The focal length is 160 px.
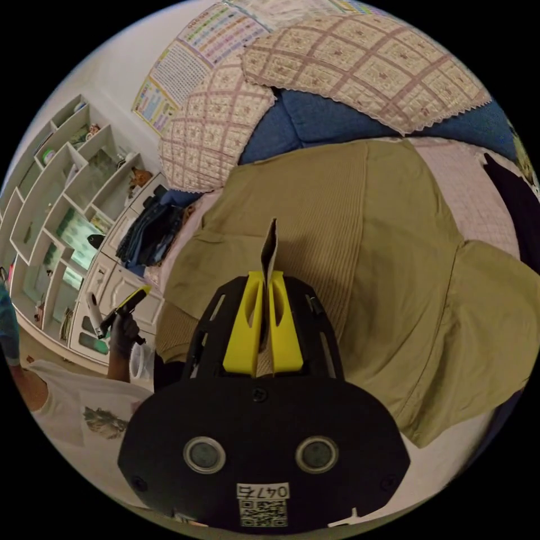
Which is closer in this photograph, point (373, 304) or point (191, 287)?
point (373, 304)

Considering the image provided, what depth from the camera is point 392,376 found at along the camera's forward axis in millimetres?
142

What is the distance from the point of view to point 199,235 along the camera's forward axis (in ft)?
1.839

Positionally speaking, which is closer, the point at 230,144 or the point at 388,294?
the point at 388,294

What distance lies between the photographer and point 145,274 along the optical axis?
1007mm

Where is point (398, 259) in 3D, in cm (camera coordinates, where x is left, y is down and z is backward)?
(-19.1, -2.1, -19.2)

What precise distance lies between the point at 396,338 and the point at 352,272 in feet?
0.379

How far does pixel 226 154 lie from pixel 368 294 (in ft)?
2.771

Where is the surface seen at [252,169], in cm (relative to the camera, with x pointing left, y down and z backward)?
(8.7, -48.0, -63.7)

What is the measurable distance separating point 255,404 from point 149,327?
2052mm

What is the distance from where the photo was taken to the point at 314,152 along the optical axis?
1.551 ft

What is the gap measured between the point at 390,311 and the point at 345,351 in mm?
81

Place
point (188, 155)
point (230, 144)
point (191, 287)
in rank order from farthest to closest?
point (188, 155), point (230, 144), point (191, 287)

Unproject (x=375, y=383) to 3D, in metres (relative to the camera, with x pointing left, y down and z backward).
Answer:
(-0.137, 0.145, -0.150)

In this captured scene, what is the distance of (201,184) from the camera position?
0.852 metres

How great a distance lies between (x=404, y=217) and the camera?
20.9cm

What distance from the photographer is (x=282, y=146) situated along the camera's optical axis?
0.562m

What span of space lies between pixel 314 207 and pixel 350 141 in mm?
401

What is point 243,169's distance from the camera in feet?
2.156

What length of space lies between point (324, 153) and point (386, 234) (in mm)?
417

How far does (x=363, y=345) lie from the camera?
17.7 cm

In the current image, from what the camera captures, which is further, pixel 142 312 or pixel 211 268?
pixel 142 312

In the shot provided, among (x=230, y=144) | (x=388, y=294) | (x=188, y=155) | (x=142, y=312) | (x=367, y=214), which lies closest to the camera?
(x=388, y=294)
